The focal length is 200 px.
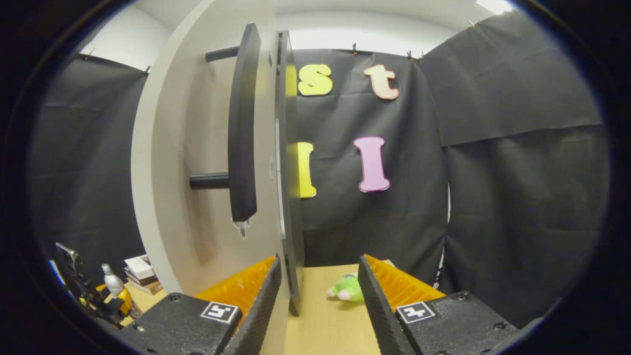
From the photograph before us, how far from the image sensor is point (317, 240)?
0.942 metres

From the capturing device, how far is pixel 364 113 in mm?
990

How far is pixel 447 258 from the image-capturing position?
0.871 metres

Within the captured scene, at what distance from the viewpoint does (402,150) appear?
3.159 feet

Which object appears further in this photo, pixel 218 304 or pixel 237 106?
pixel 237 106

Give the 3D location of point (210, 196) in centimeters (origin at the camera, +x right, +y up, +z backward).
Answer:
(-7.9, -1.6, -13.1)

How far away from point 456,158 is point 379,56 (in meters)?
0.911

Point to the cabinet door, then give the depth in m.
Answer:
(201, 160), 0.119 m

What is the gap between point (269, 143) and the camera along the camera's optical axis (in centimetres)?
38.6

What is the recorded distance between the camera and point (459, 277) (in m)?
0.734

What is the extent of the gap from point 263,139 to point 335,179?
662 mm

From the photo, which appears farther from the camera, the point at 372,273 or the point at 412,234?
the point at 412,234

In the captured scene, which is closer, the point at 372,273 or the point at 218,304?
the point at 218,304

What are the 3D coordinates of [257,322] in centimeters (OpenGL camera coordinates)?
(-2.7, -7.6, -6.3)

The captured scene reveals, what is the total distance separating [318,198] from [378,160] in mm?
375

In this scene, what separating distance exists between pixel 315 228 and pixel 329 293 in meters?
0.419

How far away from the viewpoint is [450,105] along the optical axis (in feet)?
2.708

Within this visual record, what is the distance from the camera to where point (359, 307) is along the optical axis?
0.489 m
